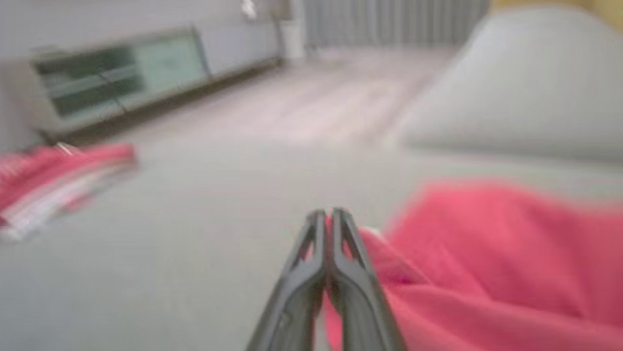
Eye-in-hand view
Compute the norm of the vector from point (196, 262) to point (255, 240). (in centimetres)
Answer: 5.2 centimetres.
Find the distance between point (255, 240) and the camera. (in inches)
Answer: 11.3 inches.
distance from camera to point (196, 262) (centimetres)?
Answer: 27.4 centimetres.
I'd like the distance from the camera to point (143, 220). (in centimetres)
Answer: 35.2 centimetres.
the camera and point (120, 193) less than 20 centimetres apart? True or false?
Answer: False.
